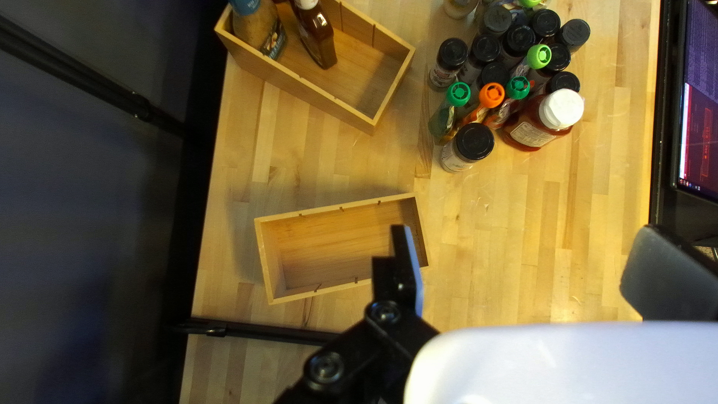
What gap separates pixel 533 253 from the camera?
675mm

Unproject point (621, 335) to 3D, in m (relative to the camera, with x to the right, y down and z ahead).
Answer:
(0.052, 0.025, 0.078)

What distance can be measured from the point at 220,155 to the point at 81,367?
15.98 inches

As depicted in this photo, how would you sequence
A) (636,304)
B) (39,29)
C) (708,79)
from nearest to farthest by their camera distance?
(636,304), (39,29), (708,79)

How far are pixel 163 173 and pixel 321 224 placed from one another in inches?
14.98

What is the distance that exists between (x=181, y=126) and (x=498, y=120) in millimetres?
653

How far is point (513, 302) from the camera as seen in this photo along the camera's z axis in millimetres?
669

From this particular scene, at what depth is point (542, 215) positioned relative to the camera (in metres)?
0.680

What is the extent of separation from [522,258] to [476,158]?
0.224 meters

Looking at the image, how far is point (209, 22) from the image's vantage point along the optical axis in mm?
914

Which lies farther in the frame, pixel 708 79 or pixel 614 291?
pixel 708 79

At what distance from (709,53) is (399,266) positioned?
93.8 centimetres

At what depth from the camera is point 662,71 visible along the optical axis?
697 mm

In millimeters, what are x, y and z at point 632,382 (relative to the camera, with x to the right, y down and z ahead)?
(48, 30, 68)

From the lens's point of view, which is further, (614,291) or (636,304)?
(614,291)

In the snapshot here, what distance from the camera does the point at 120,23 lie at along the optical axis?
66.2 centimetres

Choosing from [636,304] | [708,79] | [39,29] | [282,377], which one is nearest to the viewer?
[636,304]

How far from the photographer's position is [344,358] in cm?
9.8

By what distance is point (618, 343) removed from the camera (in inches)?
2.98

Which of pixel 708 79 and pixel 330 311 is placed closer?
pixel 330 311

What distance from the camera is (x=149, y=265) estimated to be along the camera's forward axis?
0.787 m

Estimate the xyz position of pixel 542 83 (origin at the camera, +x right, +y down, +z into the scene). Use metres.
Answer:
(0.286, -0.195, 0.607)

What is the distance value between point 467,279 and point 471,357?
62.8 centimetres
